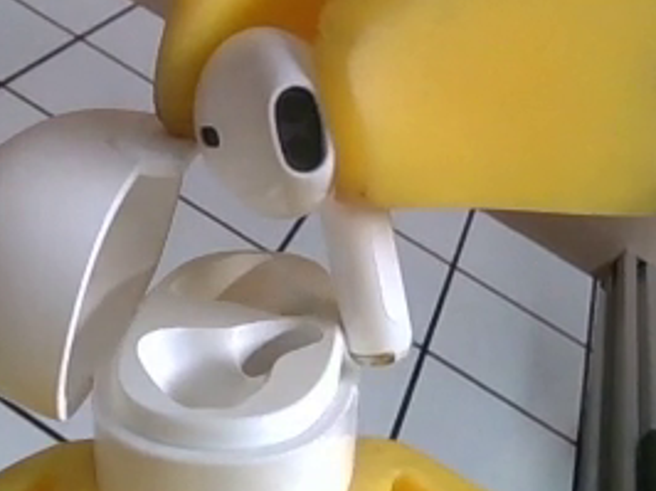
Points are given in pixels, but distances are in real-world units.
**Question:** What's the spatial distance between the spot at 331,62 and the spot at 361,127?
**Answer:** 0.6 centimetres

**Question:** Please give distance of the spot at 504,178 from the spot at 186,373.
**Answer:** 3.1 centimetres

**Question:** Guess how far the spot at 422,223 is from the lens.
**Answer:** 68.9 centimetres

